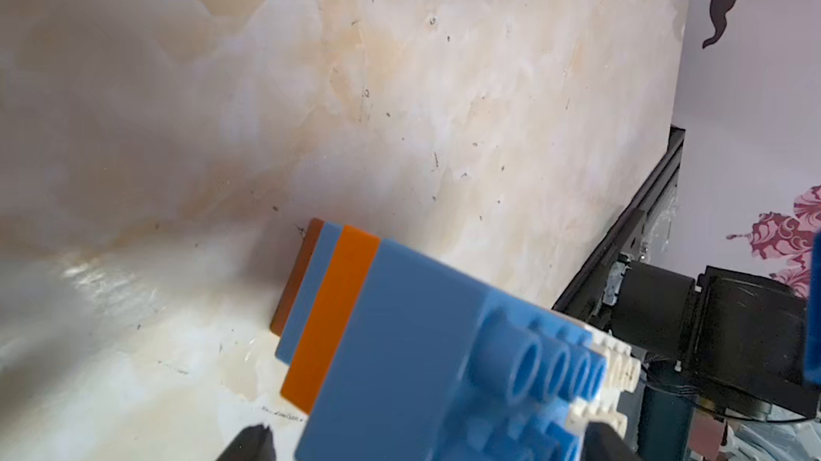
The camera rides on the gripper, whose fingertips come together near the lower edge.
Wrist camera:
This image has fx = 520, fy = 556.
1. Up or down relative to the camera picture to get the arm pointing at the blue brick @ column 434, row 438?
Up.
